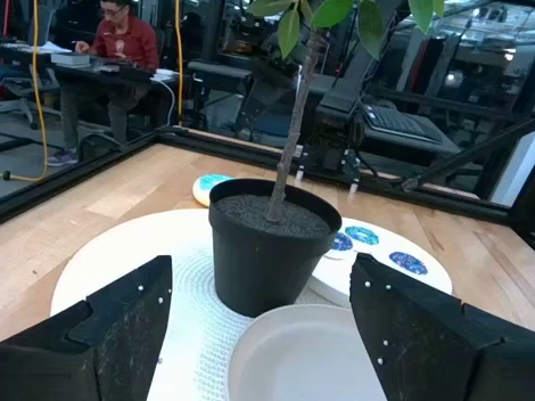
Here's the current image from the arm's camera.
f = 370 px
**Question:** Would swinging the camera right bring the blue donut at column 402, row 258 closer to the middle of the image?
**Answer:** yes

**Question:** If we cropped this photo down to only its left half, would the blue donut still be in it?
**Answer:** no

